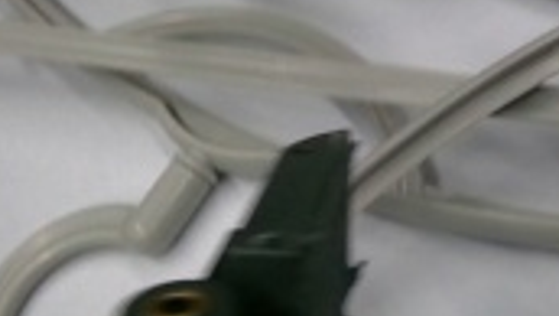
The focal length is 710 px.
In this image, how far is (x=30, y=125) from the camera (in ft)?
0.785

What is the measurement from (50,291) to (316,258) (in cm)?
14.5

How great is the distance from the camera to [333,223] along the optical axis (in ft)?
0.271

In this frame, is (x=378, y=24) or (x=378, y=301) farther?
(x=378, y=24)

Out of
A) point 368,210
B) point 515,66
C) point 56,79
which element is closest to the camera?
point 515,66

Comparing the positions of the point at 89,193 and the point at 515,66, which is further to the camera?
the point at 89,193

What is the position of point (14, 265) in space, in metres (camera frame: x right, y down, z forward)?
(-0.069, 0.028, 0.205)

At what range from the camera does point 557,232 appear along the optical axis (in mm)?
168

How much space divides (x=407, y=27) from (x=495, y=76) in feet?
0.200

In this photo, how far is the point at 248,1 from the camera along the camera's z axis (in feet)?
0.806

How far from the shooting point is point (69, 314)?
19.9 cm

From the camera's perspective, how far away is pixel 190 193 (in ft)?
0.652

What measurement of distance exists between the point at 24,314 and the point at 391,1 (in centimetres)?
14.0

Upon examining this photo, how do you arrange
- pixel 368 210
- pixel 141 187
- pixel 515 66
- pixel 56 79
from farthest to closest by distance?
1. pixel 56 79
2. pixel 141 187
3. pixel 368 210
4. pixel 515 66

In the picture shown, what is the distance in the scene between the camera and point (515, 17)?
0.698ft

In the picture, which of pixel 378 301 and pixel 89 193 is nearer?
pixel 378 301

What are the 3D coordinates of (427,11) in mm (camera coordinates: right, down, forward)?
(48, -47, 223)

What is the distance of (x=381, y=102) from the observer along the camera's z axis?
18.8 cm

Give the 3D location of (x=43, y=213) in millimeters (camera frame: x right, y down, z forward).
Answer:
(-66, 16, 219)

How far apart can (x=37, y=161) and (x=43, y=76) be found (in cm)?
3.4

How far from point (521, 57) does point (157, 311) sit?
122 mm

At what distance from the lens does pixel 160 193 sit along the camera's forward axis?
19.7 cm

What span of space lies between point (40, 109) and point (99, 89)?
1.9cm
